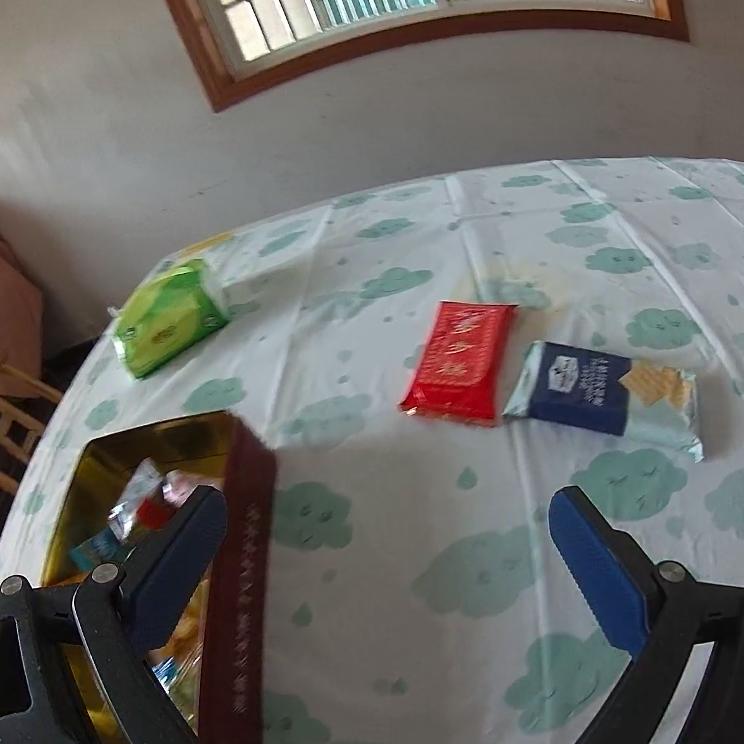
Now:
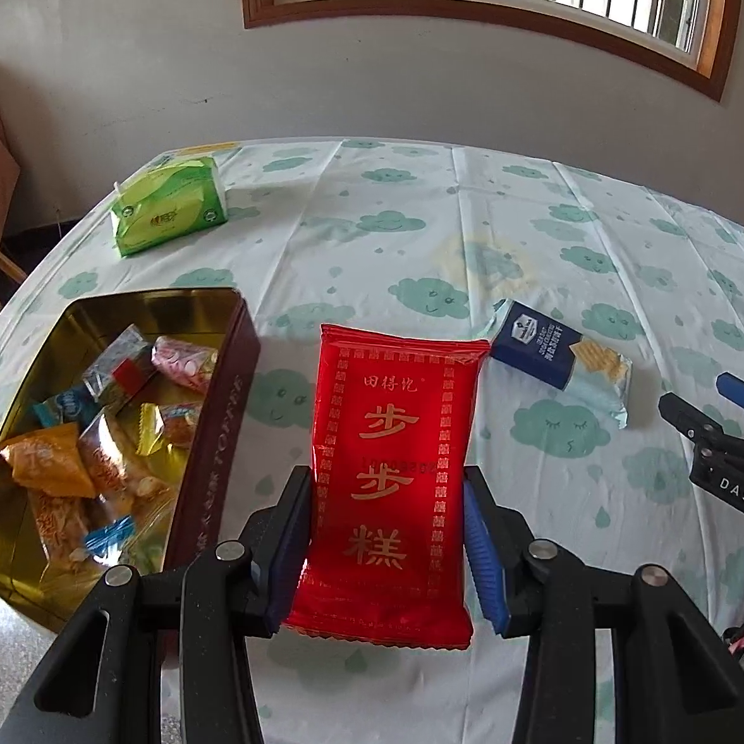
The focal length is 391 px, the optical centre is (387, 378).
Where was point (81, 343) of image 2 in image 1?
[107, 480]
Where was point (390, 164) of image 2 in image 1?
[385, 214]
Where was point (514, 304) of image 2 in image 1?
[546, 346]
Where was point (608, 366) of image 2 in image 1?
[669, 389]
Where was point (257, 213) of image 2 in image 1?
[258, 306]
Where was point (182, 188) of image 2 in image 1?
[174, 300]
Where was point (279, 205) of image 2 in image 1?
[278, 292]
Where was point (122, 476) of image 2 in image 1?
hidden
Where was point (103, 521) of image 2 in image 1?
[150, 660]
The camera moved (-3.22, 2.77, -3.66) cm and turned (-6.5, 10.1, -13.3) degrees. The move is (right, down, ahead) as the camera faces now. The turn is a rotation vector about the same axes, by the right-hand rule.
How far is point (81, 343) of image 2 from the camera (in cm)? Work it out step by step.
Match in image 1: (107, 480)
Lens distortion: too large to triangulate
Depth ≈ 25.9 cm
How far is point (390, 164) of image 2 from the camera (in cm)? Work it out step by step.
Match in image 1: (385, 214)
Lens distortion: too large to triangulate
Depth ≈ 47.5 cm
